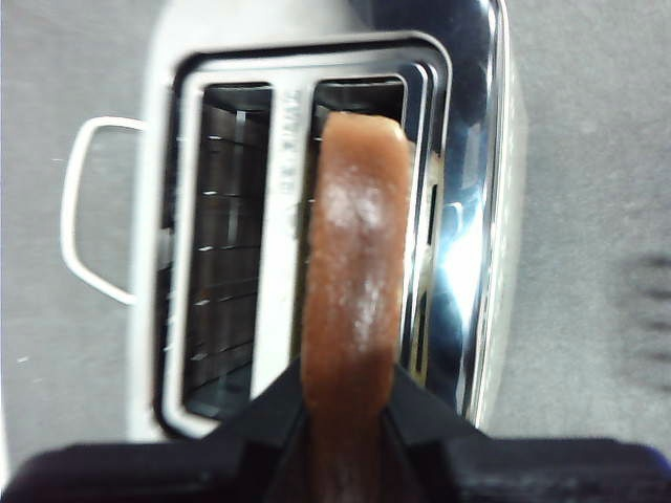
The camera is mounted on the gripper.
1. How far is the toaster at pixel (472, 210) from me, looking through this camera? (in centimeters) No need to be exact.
16 cm from the camera.
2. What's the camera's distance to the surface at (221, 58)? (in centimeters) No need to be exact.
Approximately 20 cm.
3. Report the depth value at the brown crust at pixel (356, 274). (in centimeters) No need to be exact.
It's 8 cm away.
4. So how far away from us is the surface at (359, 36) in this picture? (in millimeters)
The depth is 173 mm.
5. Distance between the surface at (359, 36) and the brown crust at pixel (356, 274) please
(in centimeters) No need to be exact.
They're about 12 cm apart.
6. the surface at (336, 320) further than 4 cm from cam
yes
